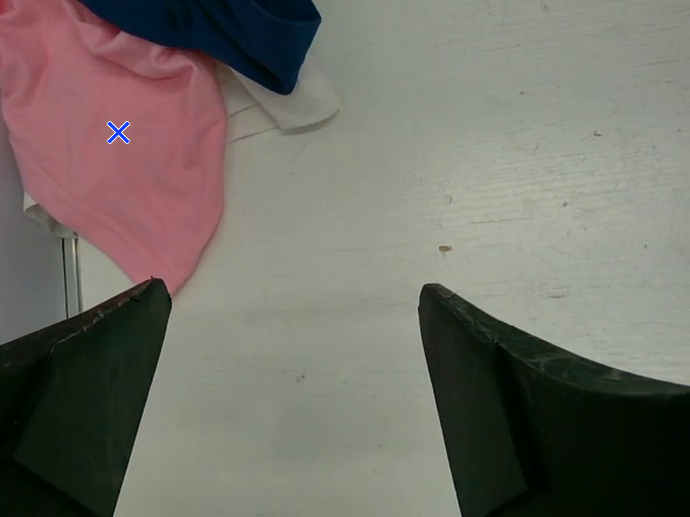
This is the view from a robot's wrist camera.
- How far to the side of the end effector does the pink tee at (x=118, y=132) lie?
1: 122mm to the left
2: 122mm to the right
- 1
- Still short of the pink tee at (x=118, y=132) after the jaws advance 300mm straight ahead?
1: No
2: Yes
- 1
